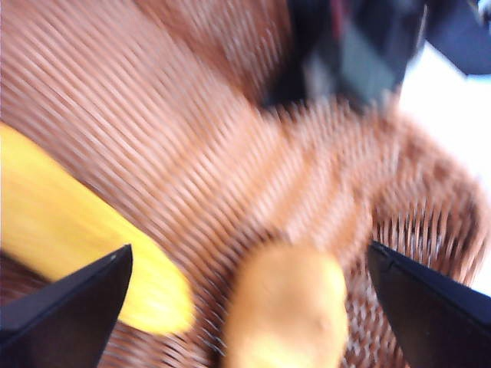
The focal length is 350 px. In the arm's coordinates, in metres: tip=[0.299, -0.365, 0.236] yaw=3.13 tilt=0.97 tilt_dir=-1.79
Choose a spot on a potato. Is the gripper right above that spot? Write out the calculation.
Potato: pixel (283, 313)
Spot straight below the gripper: (214, 302)
Offset right in the picture: about 0.031 m
Offset up in the picture: about -0.010 m
Picture right, in the arm's axes = (cos(yaw), sin(yaw)) = (cos(3.13), sin(3.13)) = (-1.000, 0.012)
Picture up, in the arm's axes = (-sin(yaw), cos(yaw)) = (-0.012, -1.000)
Move = offset right * picture right + offset up * picture up = 0.031 * (-1.000, 0.012) + (-0.010) * (-0.012, -1.000) = (-0.031, 0.010) m
New position = tip + move = (0.299, -0.365) + (-0.031, 0.010) = (0.268, -0.355) m
Distance to move = sqrt((-0.031)^2 + 0.010^2) = 0.033 m
Lined up (within 0.02 m)? 0.033 >= 0.02, so no
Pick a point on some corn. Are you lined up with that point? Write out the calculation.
Corn: pixel (68, 246)
Spot straight below the gripper: (214, 302)
Offset right in the picture: about -0.068 m
Offset up in the picture: about 0.004 m
Picture right, in the arm's axes = (cos(yaw), sin(yaw)) = (cos(3.13), sin(3.13)) = (-1.000, 0.012)
Picture up, in the arm's axes = (-sin(yaw), cos(yaw)) = (-0.012, -1.000)
Move = offset right * picture right + offset up * picture up = -0.068 * (-1.000, 0.012) + 0.004 * (-0.012, -1.000) = (0.068, -0.005) m
New position = tip + move = (0.299, -0.365) + (0.068, -0.005) = (0.367, -0.370) m
Distance to move = sqrt(0.068^2 + (-0.005)^2) = 0.068 m
Lined up (within 0.02 m)? 0.068 >= 0.02, so no
